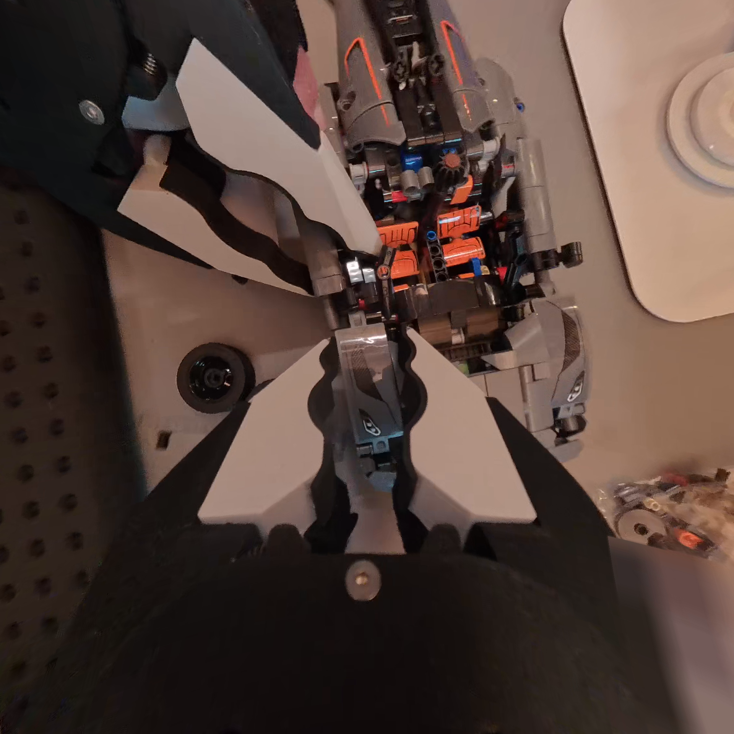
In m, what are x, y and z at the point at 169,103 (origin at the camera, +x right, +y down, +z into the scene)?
(-0.069, -0.093, 0.108)

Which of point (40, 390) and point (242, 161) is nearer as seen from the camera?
point (242, 161)

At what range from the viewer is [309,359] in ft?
0.37

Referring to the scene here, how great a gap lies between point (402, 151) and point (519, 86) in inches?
5.41

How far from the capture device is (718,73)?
18.6cm

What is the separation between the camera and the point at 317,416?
0.318 feet

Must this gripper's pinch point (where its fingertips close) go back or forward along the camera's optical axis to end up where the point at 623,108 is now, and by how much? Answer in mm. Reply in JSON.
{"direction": "forward", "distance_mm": 43}

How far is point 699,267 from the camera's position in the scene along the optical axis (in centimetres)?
18.9

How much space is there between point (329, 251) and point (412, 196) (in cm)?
4.7

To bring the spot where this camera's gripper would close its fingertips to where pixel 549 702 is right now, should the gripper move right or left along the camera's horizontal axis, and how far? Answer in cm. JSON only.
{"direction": "right", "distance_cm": 2.2}

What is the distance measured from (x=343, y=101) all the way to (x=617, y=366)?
20.9 cm

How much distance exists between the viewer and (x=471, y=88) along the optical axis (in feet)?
0.44

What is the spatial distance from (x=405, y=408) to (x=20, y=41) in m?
0.14

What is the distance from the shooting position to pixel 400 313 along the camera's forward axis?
0.15 m

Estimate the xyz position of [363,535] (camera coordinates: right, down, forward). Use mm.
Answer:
(-2, 104, 190)

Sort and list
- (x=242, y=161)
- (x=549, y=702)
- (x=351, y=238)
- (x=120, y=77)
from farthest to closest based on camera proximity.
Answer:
(x=351, y=238)
(x=242, y=161)
(x=120, y=77)
(x=549, y=702)

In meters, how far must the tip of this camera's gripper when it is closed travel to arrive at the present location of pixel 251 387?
0.09

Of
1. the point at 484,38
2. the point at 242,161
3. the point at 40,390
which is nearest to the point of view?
the point at 242,161

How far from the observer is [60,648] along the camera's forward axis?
171 millimetres

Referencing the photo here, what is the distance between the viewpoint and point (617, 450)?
0.19 m

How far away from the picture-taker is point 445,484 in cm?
6.9

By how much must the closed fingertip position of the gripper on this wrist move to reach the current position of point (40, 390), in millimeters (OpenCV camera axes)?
(-192, 29, 28)

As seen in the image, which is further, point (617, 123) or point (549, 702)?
point (617, 123)

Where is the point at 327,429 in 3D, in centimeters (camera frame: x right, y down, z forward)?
(-2.5, 4.0, 19.5)

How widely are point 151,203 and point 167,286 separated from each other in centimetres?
9.9

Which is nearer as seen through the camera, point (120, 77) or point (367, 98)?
point (120, 77)

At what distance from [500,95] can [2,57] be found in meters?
0.19
